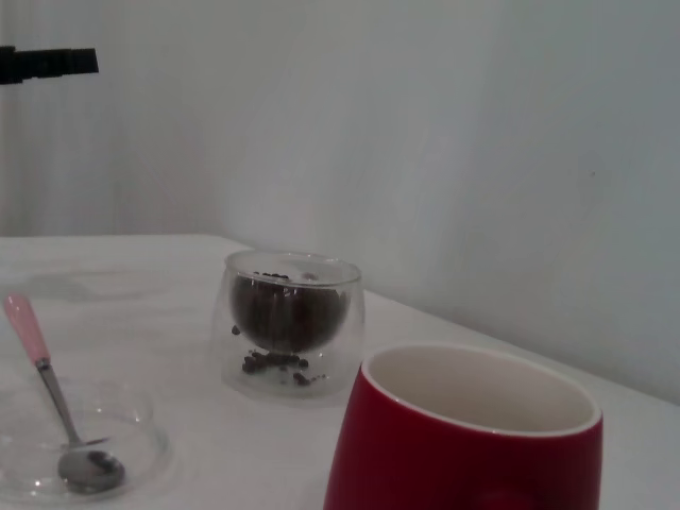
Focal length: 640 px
Input: Out of the dark bar at (x=48, y=62) and the pink spoon at (x=49, y=383), which is closer in?
Output: The pink spoon.
Input: what is distance of the coffee beans at (x=289, y=309) to the camera
Output: Approximately 37.7 centimeters.
Input: Figure out the length of the coffee beans at (x=289, y=309).
Output: Approximately 6.6 centimeters.
